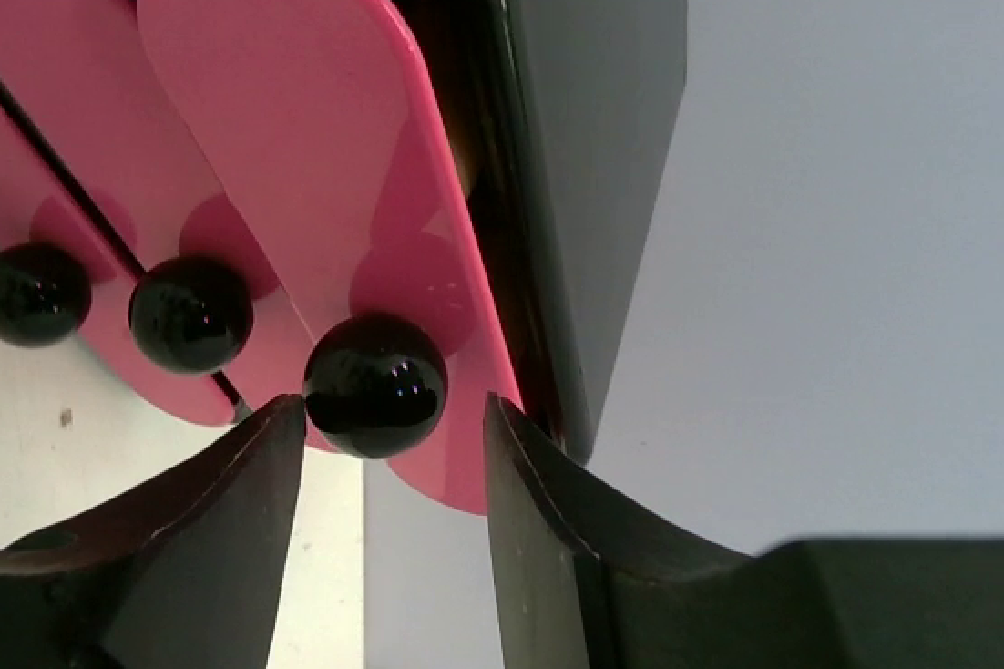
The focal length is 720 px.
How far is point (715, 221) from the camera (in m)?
0.349
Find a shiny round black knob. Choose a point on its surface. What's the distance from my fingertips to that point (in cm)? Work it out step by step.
Where the fingertips would meet: pixel (391, 413), depth ≈ 14.9 cm
Shiny round black knob: pixel (192, 318), depth ≈ 17.3 cm
Forward = object depth - fingertip depth = 17.3 - 14.9 = 2.4 cm
Right of the fingertips ≈ -4.9 cm
Down from the fingertips ≈ -2.0 cm
Distance = sqrt(forward^2 + right^2 + down^2) = sqrt(2.4^2 + (-4.9)^2 + (-2.0)^2) = 5.8 cm
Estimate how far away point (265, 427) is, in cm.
12.1
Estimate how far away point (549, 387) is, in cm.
17.8
